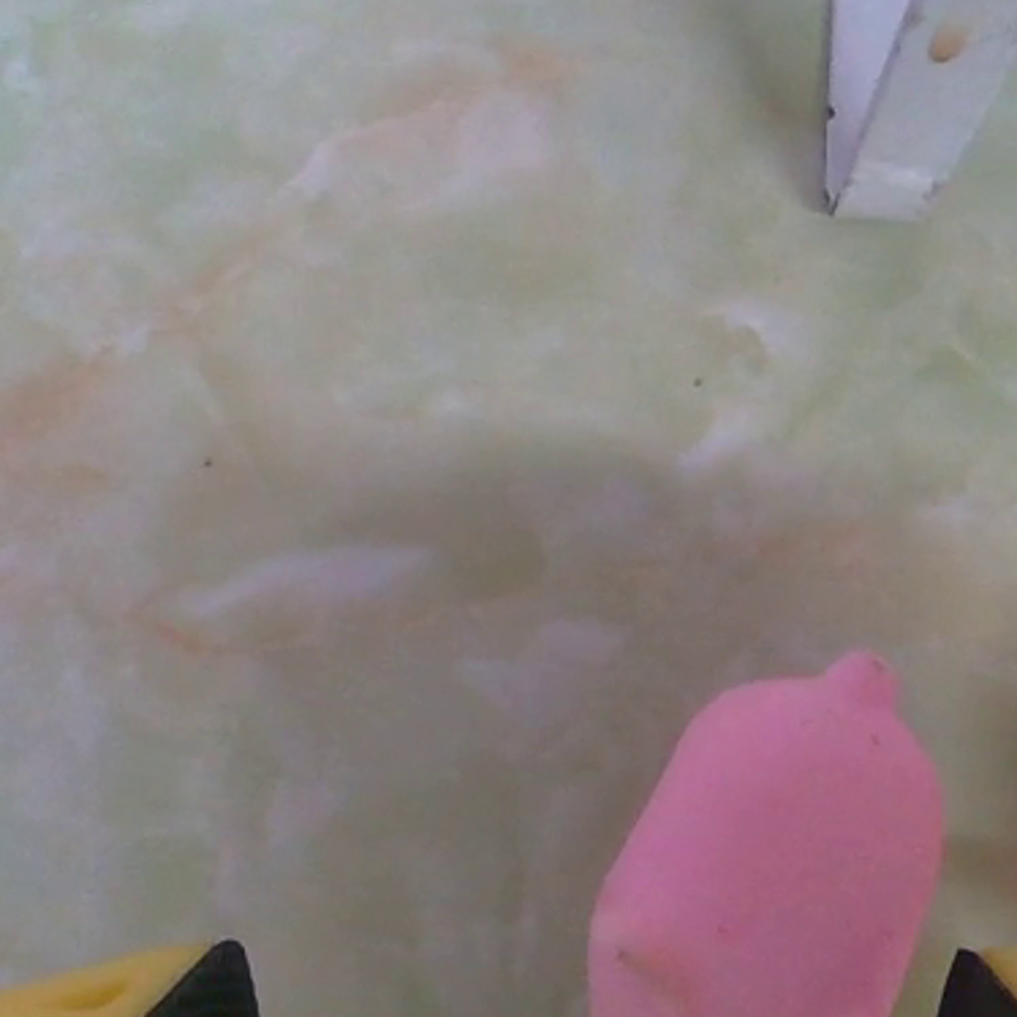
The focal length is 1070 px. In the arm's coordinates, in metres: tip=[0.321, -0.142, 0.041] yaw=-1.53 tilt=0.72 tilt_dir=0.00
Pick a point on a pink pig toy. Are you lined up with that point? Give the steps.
Pink pig toy: at (765, 895)
Spot straight below the gripper: (597, 925)
Offset right in the image ≈ 0.016 m
Offset up in the image ≈ 0.003 m
Image right, in the arm's axes = (cos(yaw), sin(yaw)) = (cos(-1.53), sin(-1.53)) = (0.041, -0.999)
Image up, in the arm's axes = (-sin(yaw), cos(yaw)) = (0.999, 0.041)
Move = offset right · image right + offset up · image up = 0.016 · (0.041, -0.999) + 0.003 · (0.999, 0.041) = (0.004, -0.016) m
Target = tip + move = (0.321, -0.142) + (0.004, -0.016) = (0.325, -0.158) m
Distance to move = √(0.004² + (-0.016)²) = 0.016 m
Lined up (within 0.02 m)? 0.016 < 0.02, so yes
